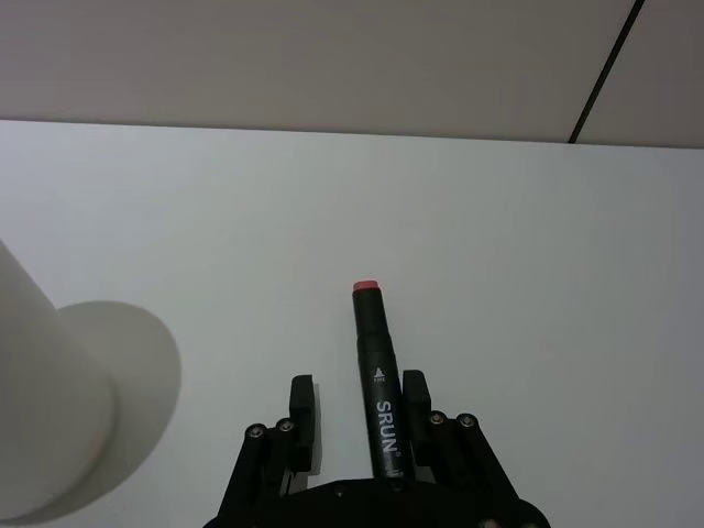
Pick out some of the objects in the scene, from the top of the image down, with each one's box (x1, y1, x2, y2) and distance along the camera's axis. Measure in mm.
1. white cup: [0, 242, 116, 519]; 134 mm
2. black marker pen: [353, 280, 414, 479]; 135 mm

